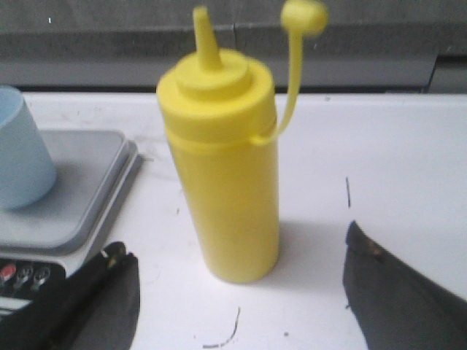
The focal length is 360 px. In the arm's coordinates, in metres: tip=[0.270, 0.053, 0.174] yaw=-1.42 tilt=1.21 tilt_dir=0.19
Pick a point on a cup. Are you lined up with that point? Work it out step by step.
Cup: pixel (28, 174)
Where the gripper would land, going straight down: below the picture
Gap right in the picture ≈ -0.175 m
Gap up in the picture ≈ 0.147 m
Picture right, in the arm's axes = (cos(yaw), sin(yaw)) = (cos(-1.42), sin(-1.42)) = (0.150, -0.989)
Picture up, in the arm's axes = (-sin(yaw), cos(yaw)) = (0.989, 0.150)
Move = gap right * picture right + gap up * picture up = -0.175 * (0.150, -0.989) + 0.147 * (0.989, 0.150) = (0.119, 0.195) m
New position = tip + move = (0.270, 0.053) + (0.119, 0.195) = (0.389, 0.248) m
Distance to move = sqrt(0.119^2 + 0.195^2) = 0.228 m
Lined up (within 0.02 m)? 0.228 >= 0.02, so no
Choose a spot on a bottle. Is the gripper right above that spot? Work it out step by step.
Bottle: pixel (216, 96)
Where the gripper would land, going straight down: below the picture
Gap right in the picture ≈ -0.007 m
Gap up in the picture ≈ 0.080 m
Picture right, in the arm's axes = (cos(yaw), sin(yaw)) = (cos(-1.42), sin(-1.42)) = (0.150, -0.989)
Picture up, in the arm's axes = (-sin(yaw), cos(yaw)) = (0.989, 0.150)
Move = gap right * picture right + gap up * picture up = -0.007 * (0.150, -0.989) + 0.080 * (0.989, 0.150) = (0.078, 0.019) m
New position = tip + move = (0.270, 0.053) + (0.078, 0.019) = (0.348, 0.072) m
Distance to move = sqrt(0.078^2 + 0.019^2) = 0.080 m
Lined up (within 0.02 m)? 0.080 >= 0.02, so no
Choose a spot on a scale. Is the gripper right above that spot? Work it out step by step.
Scale: pixel (60, 230)
Where the gripper would land, going straight down: below the picture
Gap right in the picture ≈ -0.151 m
Gap up in the picture ≈ 0.116 m
Picture right, in the arm's axes = (cos(yaw), sin(yaw)) = (cos(-1.42), sin(-1.42)) = (0.150, -0.989)
Picture up, in the arm's axes = (-sin(yaw), cos(yaw)) = (0.989, 0.150)
Move = gap right * picture right + gap up * picture up = -0.151 * (0.150, -0.989) + 0.116 * (0.989, 0.150) = (0.092, 0.167) m
New position = tip + move = (0.270, 0.053) + (0.092, 0.167) = (0.362, 0.220) m
Distance to move = sqrt(0.092^2 + 0.167^2) = 0.191 m
Lined up (within 0.02 m)? 0.191 >= 0.02, so no
